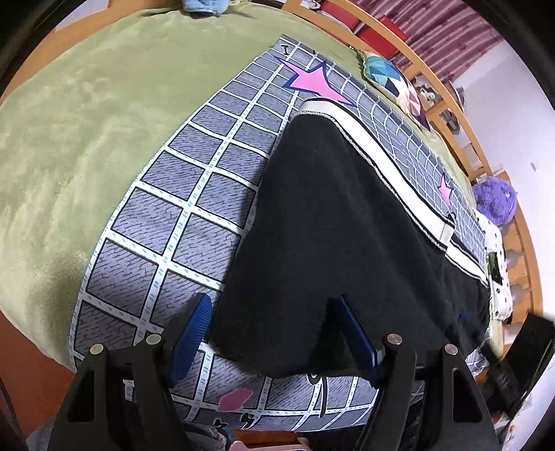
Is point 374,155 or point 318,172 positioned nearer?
point 318,172

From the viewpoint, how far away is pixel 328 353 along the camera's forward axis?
0.339 ft

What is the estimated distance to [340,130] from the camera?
0.177m

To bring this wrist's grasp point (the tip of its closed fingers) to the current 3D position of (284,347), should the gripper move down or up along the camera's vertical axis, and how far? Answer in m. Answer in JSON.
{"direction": "down", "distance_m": 0.019}

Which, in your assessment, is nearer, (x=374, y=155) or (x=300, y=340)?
(x=300, y=340)

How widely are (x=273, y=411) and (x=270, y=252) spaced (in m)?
0.113

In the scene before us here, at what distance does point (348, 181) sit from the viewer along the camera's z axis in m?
0.158

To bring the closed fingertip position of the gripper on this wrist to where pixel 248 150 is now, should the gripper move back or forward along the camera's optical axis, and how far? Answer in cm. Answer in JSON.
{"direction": "forward", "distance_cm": 4.0}

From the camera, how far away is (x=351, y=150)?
0.178 m

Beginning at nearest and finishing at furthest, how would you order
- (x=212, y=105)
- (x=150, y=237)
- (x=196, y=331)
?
(x=196, y=331) → (x=150, y=237) → (x=212, y=105)

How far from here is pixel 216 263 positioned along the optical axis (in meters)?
0.127

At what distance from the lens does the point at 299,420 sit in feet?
0.393

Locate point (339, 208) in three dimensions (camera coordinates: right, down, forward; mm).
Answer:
(45, -22, 141)

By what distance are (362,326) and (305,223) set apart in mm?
69

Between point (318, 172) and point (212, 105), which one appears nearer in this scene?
point (318, 172)

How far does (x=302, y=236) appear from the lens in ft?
0.407

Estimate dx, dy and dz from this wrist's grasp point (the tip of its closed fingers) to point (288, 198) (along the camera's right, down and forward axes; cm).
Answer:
(0.9, -6.2, 0.0)

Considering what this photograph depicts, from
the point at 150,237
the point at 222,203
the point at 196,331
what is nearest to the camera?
the point at 196,331

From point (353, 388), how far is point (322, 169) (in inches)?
7.26

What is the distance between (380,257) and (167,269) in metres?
0.143

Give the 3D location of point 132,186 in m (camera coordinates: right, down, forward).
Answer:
(-0.093, -0.036, 0.114)

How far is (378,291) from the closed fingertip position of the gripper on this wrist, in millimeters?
73

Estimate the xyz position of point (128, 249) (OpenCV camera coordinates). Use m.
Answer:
(-0.084, 0.005, 0.102)

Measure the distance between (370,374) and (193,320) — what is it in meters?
0.077

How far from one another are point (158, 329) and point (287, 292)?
7.6cm

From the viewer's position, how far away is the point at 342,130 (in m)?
0.178

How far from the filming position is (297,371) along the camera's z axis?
9.7 cm
